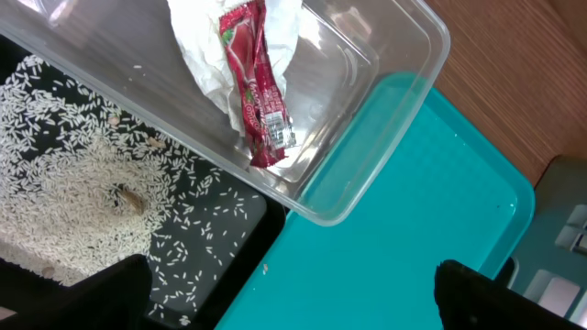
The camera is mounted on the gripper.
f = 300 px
Relative to my fingertips, how far to the side is the tub near (385, 82)? Measure in centimetres. Return JSON. Count right as positive.
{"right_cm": 9.6}
How far must I push the gripper forward so the fingertips line up with the tub near (385, 82)? Measure in centimetres. Return JSON.
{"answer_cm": 25.1}
image from the wrist: is it up or down to get on the tub near (385, 82)
Return JSON.
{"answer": "up"}
